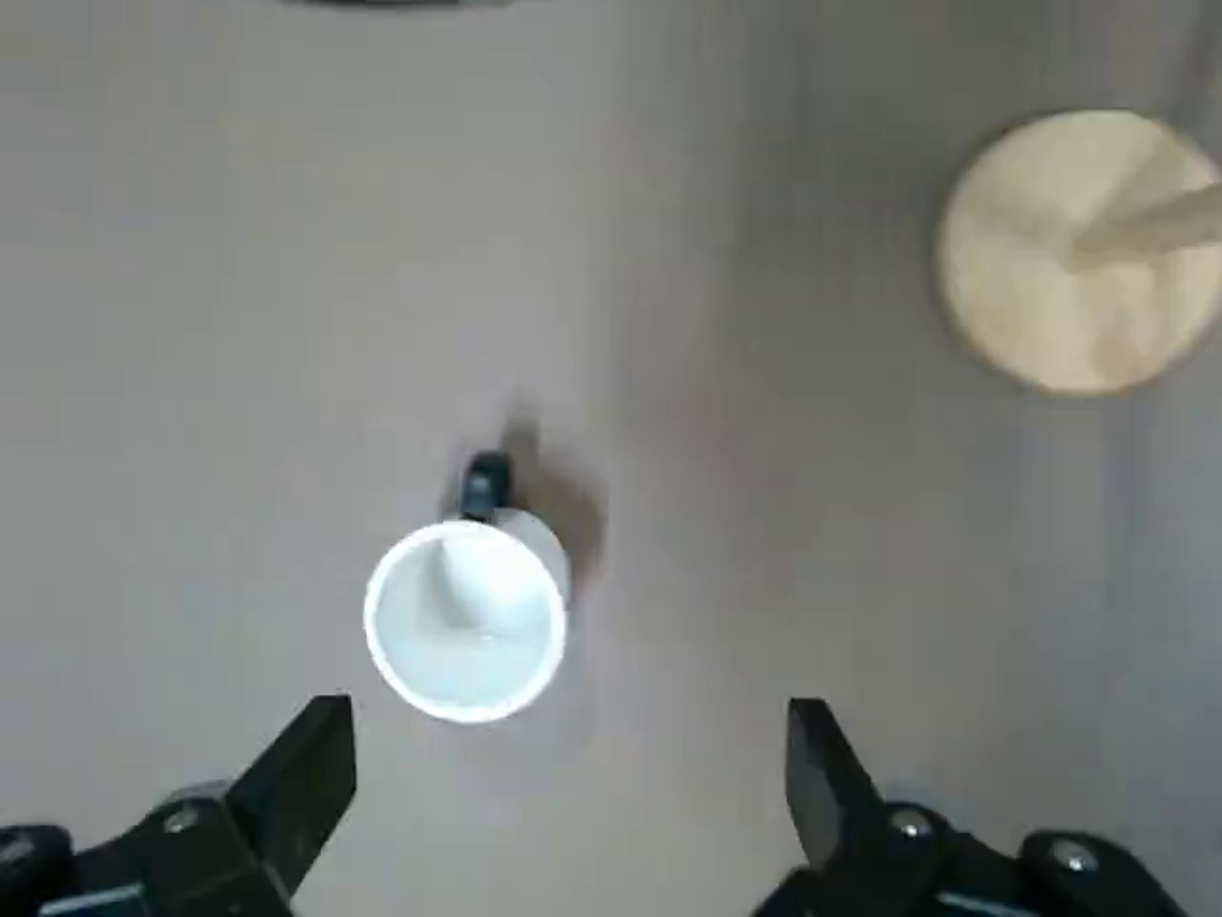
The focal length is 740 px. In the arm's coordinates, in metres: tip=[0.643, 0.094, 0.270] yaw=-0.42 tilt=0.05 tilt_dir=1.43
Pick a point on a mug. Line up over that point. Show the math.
Mug: at (464, 623)
Spot straight below the gripper: (614, 518)
Gap right in the picture ≈ -0.088 m
Gap up in the picture ≈ -0.062 m
Picture right, in the arm's axes = (cos(yaw), sin(yaw)) = (cos(-0.42), sin(-0.42)) = (0.913, -0.408)
Picture up, in the arm's axes = (-sin(yaw), cos(yaw)) = (0.408, 0.913)
Move = gap right * picture right + gap up * picture up = -0.088 * (0.913, -0.408) + (-0.062) * (0.408, 0.913) = (-0.106, -0.021) m
Target = tip + move = (0.643, 0.094) + (-0.106, -0.021) = (0.537, 0.073) m
Length of the move = sqrt((-0.106)^2 + (-0.021)^2) = 0.108 m
Already lined up (within 0.02 m)? 0.108 >= 0.02, so no
